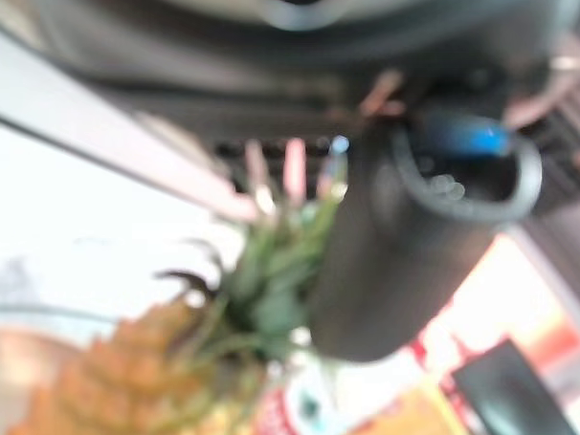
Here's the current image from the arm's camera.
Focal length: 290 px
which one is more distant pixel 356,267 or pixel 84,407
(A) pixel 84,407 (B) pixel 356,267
A
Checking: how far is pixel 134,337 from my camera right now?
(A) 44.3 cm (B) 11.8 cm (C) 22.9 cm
B
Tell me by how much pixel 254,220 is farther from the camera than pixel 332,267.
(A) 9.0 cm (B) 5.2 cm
B
